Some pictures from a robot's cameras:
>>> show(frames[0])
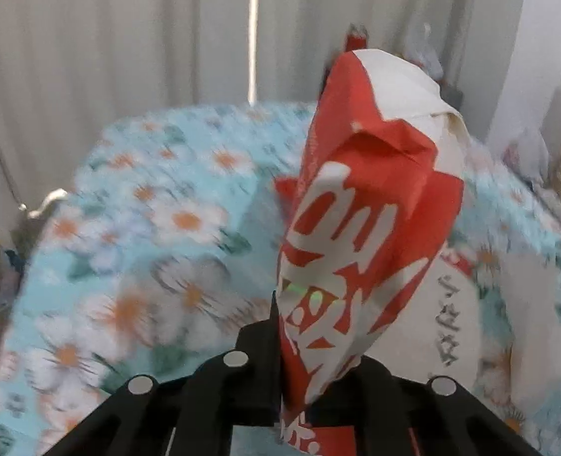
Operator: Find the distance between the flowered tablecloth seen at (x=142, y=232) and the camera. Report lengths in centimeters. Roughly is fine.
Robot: 23 cm
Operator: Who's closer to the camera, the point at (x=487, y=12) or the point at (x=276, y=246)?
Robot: the point at (x=276, y=246)
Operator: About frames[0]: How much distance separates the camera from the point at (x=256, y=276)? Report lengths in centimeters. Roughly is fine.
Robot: 21 cm
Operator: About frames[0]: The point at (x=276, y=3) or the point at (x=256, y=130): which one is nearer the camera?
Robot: the point at (x=256, y=130)
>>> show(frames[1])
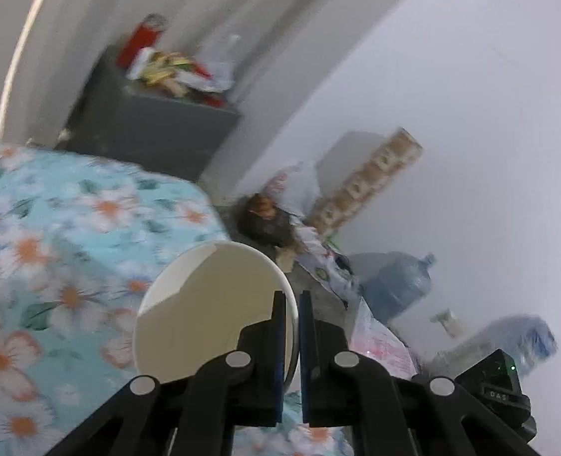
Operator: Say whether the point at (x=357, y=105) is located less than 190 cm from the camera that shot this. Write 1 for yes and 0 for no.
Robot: 1
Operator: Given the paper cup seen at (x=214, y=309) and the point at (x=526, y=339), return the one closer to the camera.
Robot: the paper cup seen at (x=214, y=309)
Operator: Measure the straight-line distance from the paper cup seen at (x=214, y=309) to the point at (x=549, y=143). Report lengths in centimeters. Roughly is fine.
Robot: 178 cm
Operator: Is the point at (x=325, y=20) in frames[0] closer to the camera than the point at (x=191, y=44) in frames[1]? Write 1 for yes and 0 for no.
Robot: 1
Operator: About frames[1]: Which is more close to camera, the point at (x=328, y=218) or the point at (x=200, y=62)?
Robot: the point at (x=200, y=62)
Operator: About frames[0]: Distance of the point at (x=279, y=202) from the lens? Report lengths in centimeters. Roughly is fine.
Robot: 27 cm
